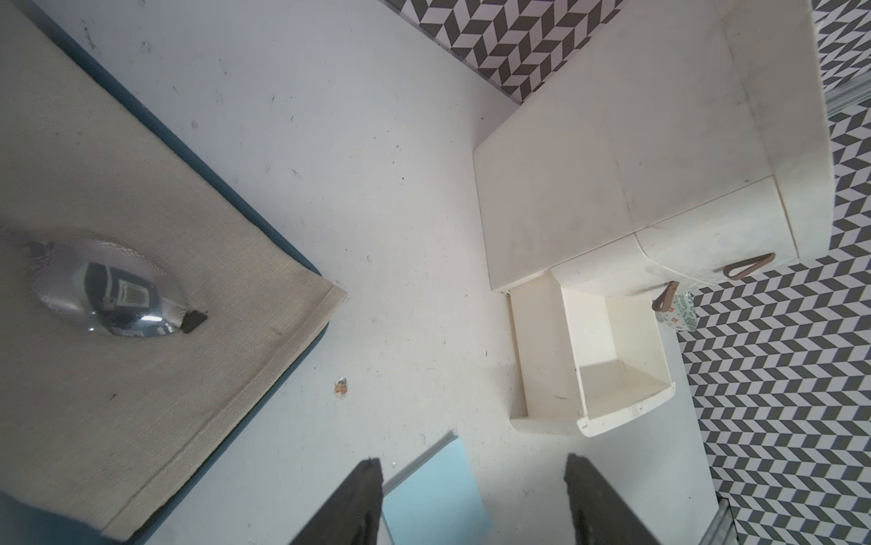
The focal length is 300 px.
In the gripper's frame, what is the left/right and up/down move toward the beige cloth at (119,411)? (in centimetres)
left: 16.3 and down: 2.4
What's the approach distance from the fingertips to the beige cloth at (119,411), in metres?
0.043
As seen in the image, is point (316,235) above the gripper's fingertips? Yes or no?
yes
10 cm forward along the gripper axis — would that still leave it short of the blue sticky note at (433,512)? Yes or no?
no
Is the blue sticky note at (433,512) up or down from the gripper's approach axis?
down
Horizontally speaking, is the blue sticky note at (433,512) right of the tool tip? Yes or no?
no
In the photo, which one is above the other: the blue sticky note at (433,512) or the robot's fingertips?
the robot's fingertips
